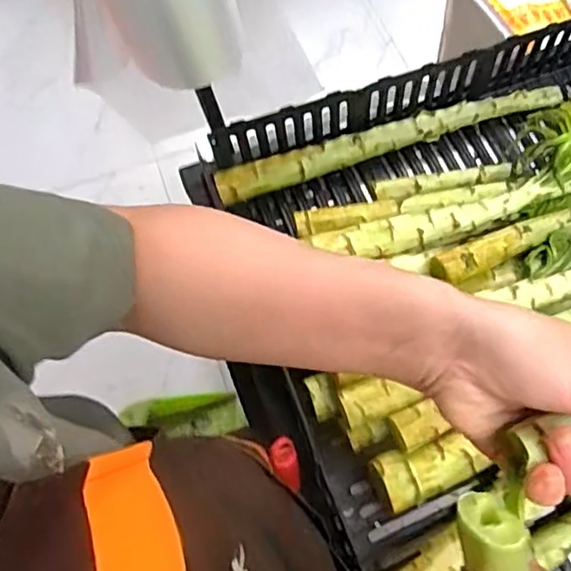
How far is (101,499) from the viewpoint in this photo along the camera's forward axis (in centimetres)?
24.7

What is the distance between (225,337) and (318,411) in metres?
0.288

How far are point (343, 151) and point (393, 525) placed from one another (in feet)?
1.390

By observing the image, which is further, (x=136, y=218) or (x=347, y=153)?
(x=347, y=153)

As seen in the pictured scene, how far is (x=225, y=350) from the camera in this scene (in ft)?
1.195

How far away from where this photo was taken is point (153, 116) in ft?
2.565

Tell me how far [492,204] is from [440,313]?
0.425m

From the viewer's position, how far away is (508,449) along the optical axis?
0.911ft

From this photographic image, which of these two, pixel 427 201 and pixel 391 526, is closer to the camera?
pixel 391 526

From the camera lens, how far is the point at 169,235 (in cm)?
35.5

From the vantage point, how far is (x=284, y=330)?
32.8 centimetres

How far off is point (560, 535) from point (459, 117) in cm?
50.0

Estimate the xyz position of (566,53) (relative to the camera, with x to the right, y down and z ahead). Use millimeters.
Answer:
(394, -327, 766)

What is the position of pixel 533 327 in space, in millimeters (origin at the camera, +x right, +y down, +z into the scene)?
(112, 19, 260)

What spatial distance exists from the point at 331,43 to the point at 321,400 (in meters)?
1.627

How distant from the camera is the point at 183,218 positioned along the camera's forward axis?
0.363 meters

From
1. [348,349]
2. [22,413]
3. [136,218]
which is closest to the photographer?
[22,413]

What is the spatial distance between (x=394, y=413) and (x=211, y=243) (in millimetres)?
311

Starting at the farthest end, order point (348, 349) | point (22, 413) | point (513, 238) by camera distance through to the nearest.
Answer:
1. point (513, 238)
2. point (348, 349)
3. point (22, 413)

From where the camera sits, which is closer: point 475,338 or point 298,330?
point 475,338

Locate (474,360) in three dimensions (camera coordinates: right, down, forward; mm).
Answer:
(86, 34, 264)

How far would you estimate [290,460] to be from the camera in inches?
21.56

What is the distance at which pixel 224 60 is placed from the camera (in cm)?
66.9
